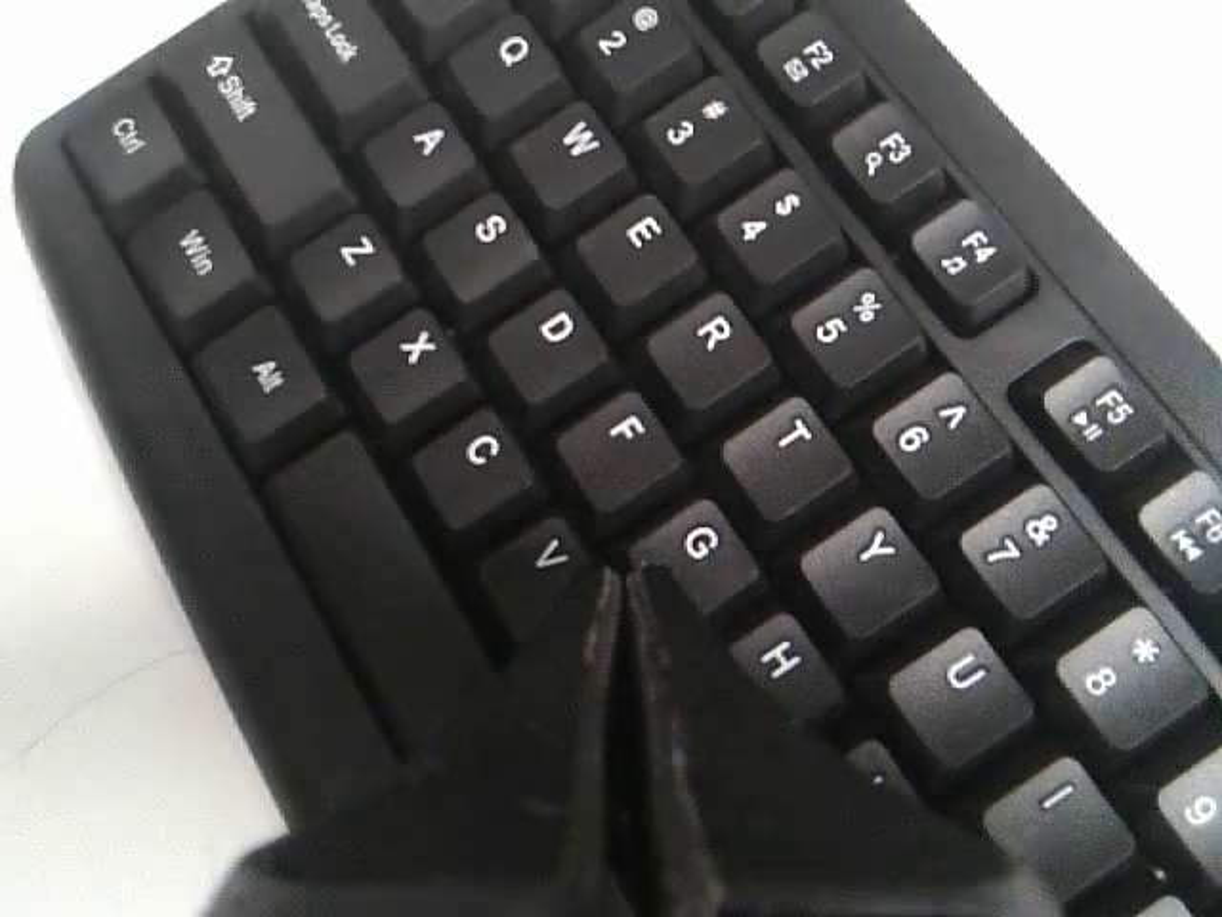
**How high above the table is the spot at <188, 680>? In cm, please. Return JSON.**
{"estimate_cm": 0.0}

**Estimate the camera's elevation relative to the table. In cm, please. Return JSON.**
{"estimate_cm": 15.2}

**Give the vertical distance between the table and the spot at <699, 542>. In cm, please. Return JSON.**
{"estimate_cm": 1.8}

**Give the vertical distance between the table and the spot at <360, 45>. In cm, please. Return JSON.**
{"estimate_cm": 1.8}

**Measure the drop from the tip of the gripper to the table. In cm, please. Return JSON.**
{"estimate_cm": 2.8}

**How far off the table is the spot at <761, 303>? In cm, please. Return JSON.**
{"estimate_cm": 1.7}

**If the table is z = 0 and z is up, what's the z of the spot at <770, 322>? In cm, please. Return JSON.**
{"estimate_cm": 1.6}

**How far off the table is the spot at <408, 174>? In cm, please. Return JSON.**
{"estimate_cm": 1.8}

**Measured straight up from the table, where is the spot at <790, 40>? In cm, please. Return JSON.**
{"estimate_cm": 1.9}

